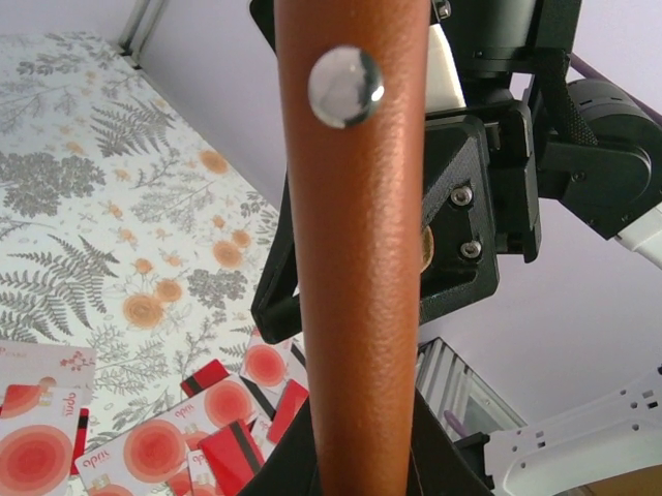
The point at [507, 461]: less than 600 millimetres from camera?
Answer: yep
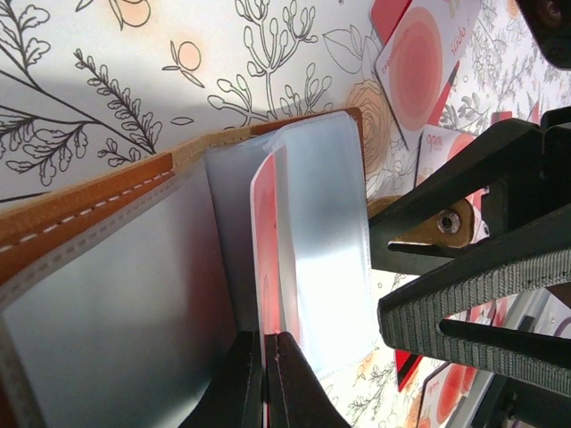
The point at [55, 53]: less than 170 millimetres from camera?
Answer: yep
